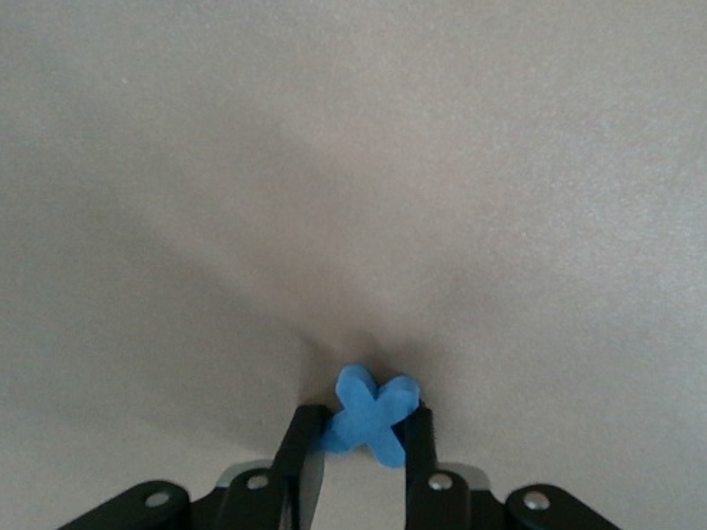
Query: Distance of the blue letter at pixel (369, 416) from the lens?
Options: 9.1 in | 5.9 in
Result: 5.9 in
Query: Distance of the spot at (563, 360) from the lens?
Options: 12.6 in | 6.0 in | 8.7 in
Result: 6.0 in
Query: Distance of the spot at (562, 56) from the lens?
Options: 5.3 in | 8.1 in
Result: 5.3 in
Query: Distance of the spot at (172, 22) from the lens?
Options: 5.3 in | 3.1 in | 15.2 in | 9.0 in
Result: 5.3 in
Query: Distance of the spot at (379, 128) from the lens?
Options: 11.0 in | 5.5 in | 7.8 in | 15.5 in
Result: 5.5 in
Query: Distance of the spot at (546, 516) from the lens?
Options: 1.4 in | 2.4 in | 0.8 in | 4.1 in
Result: 4.1 in
